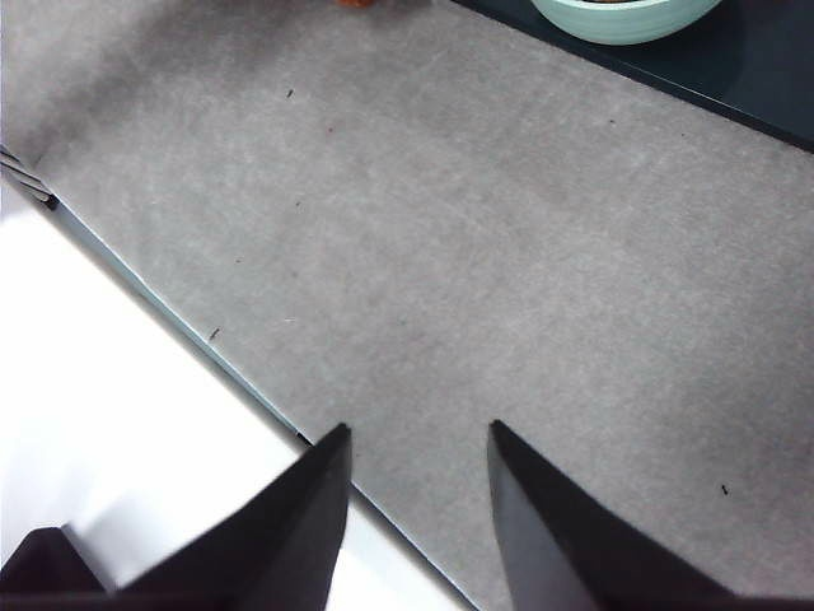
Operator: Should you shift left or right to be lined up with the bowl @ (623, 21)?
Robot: right
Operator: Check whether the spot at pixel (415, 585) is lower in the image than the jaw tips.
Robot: yes
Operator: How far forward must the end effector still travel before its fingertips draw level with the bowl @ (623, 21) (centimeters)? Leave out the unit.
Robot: 17.0
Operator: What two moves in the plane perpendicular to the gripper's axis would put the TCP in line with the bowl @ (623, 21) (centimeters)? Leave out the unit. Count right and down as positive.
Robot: (8.8, -9.6)
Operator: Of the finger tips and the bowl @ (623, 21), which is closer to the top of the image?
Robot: the bowl @ (623, 21)
